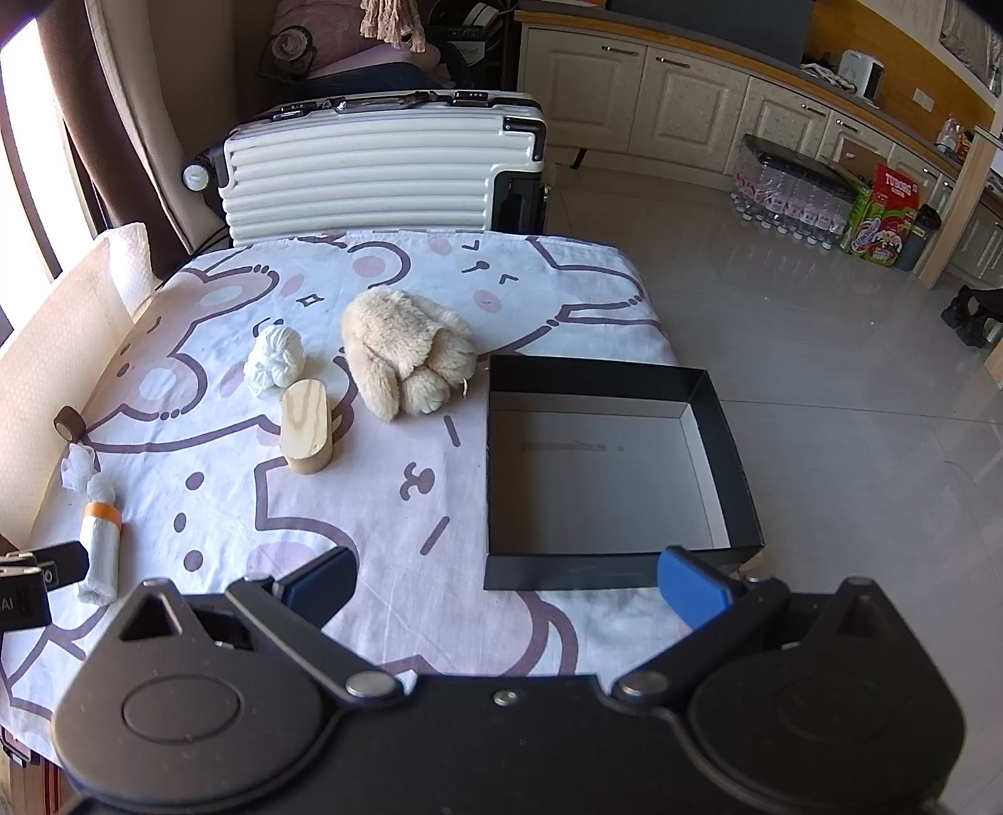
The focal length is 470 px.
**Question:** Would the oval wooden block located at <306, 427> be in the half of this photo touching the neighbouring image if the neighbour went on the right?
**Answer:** no

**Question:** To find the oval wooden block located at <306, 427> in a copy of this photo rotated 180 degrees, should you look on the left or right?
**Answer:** right

